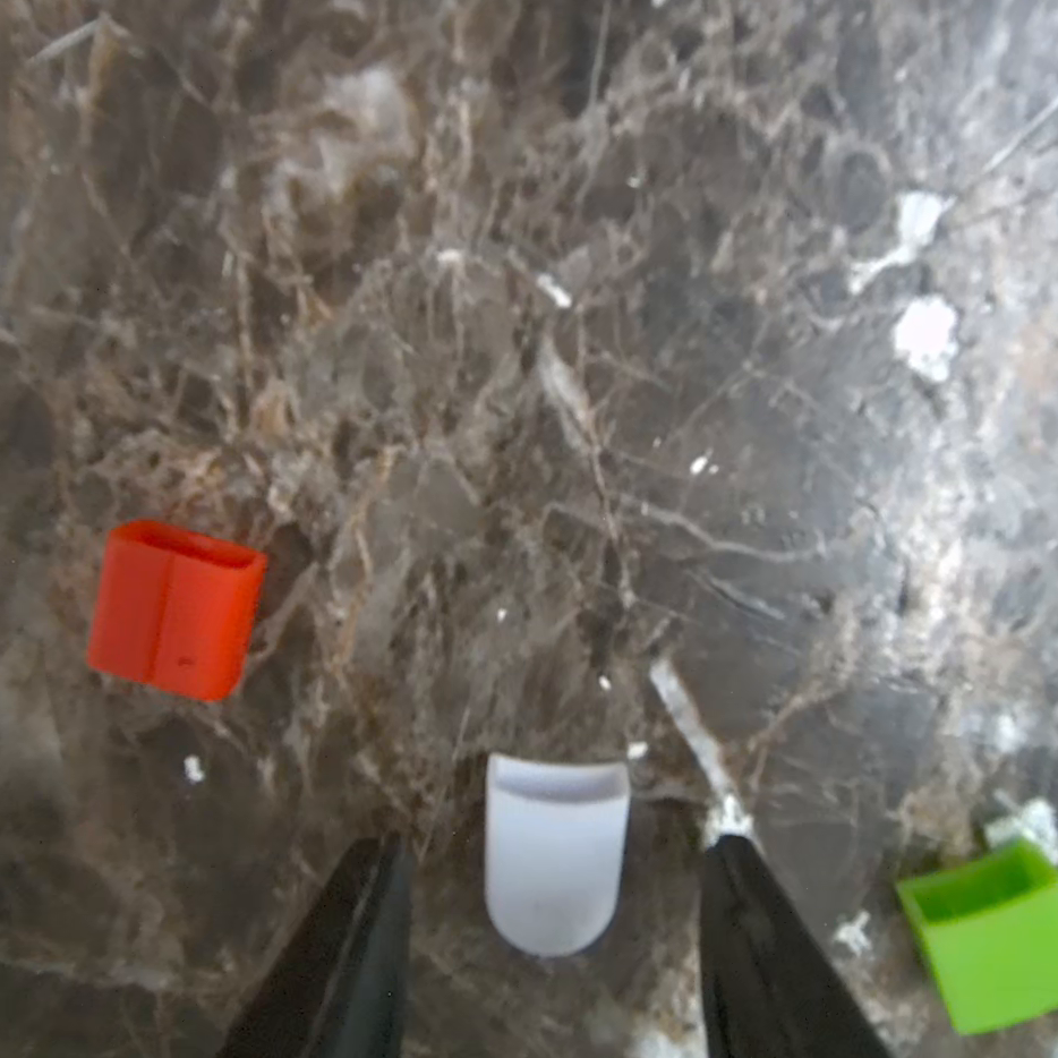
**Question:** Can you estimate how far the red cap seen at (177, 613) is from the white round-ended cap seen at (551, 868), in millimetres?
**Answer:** 53 millimetres

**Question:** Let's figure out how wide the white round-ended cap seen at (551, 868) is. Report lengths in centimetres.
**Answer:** 1.7 centimetres

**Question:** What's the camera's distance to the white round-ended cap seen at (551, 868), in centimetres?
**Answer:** 9.2 centimetres

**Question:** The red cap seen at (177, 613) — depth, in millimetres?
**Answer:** 88 millimetres

